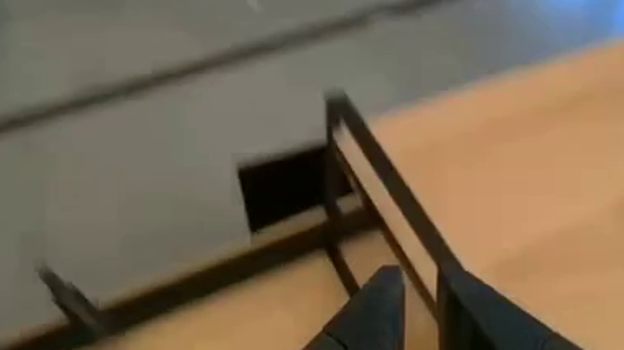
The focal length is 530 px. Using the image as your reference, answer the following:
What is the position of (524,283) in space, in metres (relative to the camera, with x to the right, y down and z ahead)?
(0.109, 0.056, 0.263)

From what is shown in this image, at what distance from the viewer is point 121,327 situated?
1.326 ft

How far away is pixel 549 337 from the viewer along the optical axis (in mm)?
69

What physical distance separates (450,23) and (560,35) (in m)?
0.393

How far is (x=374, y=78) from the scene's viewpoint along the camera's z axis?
168.4 cm

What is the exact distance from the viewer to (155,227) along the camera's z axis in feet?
4.636

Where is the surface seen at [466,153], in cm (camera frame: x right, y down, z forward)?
(9.4, -1.3, 31.6)

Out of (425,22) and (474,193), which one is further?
(425,22)

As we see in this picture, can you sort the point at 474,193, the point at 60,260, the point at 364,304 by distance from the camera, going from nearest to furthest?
the point at 364,304 < the point at 474,193 < the point at 60,260

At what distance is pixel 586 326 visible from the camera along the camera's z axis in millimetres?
248

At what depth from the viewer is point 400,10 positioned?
1881mm

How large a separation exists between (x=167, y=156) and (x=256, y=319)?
119.5cm

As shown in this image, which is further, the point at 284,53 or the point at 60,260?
the point at 284,53

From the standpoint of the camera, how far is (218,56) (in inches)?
69.32

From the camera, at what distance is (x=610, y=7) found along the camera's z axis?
1918 millimetres

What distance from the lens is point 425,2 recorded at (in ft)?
6.272

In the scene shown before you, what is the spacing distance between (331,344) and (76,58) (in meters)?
1.886

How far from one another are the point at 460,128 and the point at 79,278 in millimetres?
1241

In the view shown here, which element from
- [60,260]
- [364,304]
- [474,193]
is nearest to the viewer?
[364,304]

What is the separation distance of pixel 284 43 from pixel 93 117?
0.629 metres

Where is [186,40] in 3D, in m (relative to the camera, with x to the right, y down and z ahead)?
(-0.403, -0.441, 1.807)

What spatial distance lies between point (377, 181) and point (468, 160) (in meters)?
0.065
